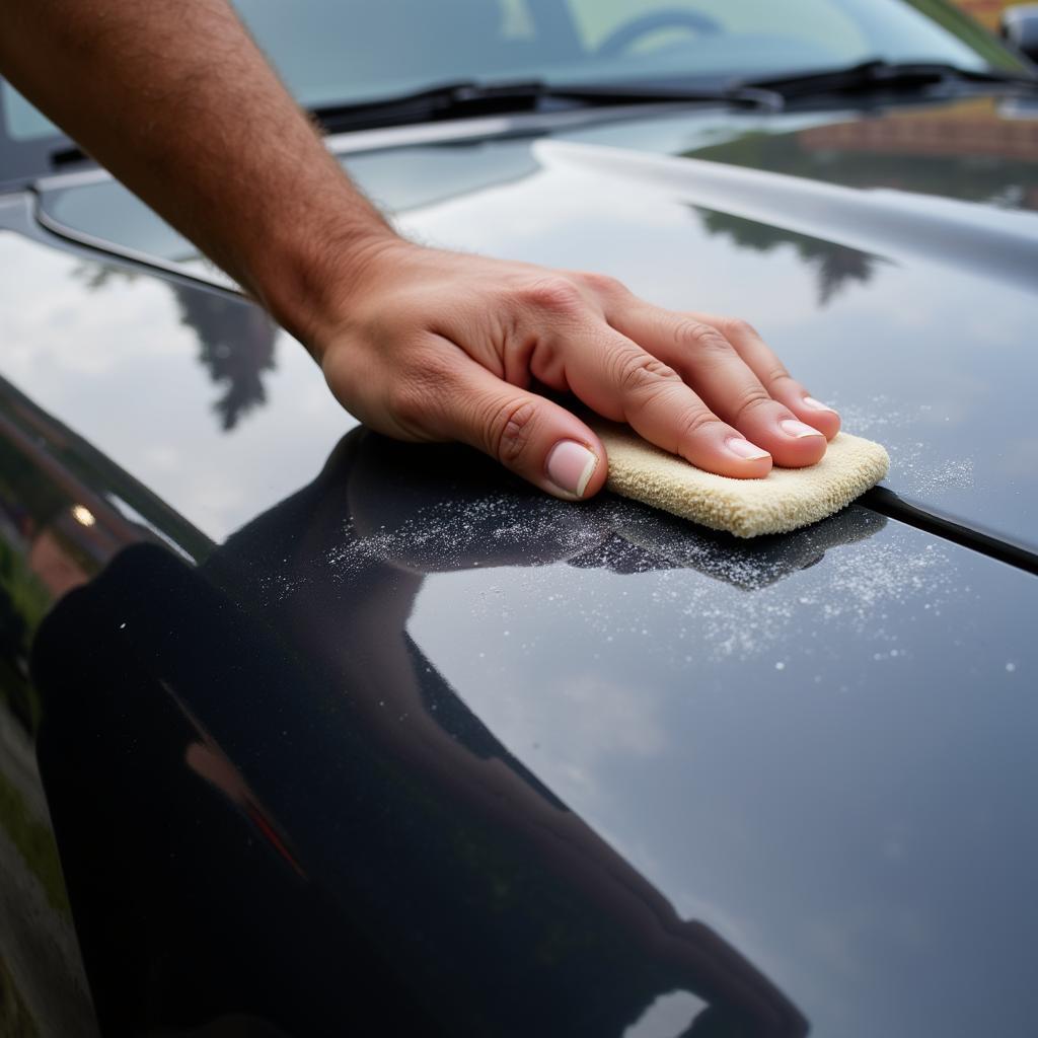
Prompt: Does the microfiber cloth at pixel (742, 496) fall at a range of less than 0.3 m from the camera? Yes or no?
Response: no

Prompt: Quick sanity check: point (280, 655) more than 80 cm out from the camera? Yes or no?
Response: no

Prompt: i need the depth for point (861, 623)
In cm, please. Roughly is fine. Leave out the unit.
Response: 51

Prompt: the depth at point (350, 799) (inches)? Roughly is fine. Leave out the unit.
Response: 19

